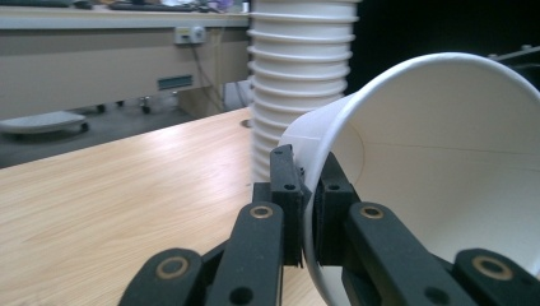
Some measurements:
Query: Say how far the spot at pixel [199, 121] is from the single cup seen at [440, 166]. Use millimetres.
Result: 484 mm
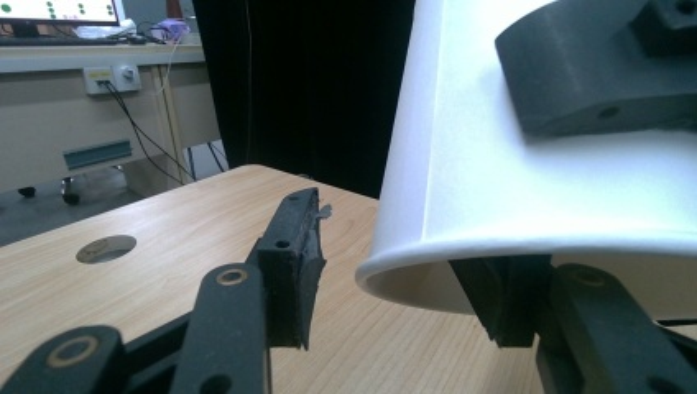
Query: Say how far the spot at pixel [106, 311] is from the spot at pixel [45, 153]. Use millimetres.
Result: 1195 mm
